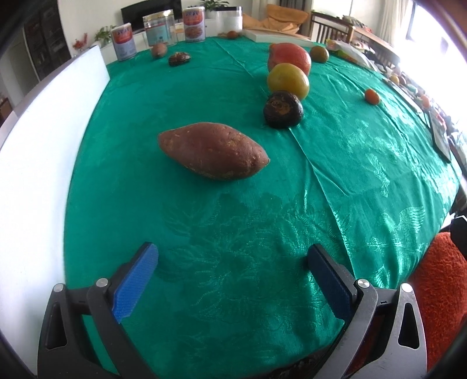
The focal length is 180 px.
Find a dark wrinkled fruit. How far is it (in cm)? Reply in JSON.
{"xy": [282, 109], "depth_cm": 15.9}
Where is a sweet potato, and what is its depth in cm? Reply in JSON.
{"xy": [213, 154], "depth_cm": 11.6}
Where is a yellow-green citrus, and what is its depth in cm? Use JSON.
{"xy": [288, 80], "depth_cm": 16.6}
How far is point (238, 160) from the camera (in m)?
0.116
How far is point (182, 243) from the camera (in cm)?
11.6
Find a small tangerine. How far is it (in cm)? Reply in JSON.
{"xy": [372, 96], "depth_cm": 21.6}
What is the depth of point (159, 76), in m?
0.252
